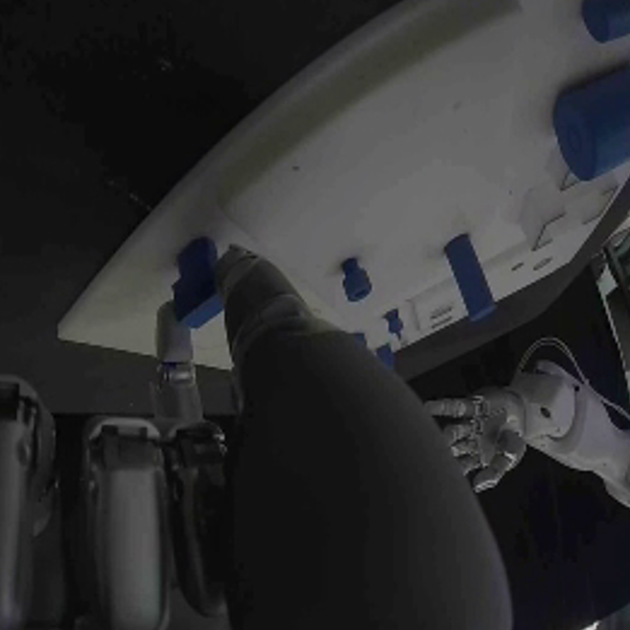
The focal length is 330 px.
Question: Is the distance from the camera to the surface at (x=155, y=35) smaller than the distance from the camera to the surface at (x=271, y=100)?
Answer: Yep.

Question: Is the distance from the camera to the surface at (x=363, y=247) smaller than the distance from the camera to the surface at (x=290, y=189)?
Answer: Nope.

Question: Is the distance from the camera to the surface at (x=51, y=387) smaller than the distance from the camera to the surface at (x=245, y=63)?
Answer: Nope.

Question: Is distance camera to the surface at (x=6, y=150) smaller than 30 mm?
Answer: Nope.

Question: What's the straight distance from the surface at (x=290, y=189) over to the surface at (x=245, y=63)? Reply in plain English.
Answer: Approximately 36 mm.

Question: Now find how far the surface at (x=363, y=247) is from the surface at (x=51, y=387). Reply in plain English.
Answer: Around 228 mm, point to point.

